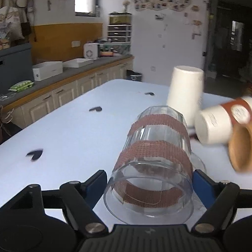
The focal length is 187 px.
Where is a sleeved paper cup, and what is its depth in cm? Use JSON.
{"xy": [226, 123], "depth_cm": 25.7}
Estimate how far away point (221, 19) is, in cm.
340.2
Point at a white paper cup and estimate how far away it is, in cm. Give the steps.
Position in the image: (184, 94)
Endpoints: (168, 93), (201, 99)
Span in pixels = √((201 − 168)² + (99 − 93)²) = 34 px
True span ≈ 6.1 cm
Distance = focal length × true span ÷ span in pixels = 187 × 6.1 ÷ 34 = 33.6 cm
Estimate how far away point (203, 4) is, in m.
1.993
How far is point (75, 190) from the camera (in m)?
0.089
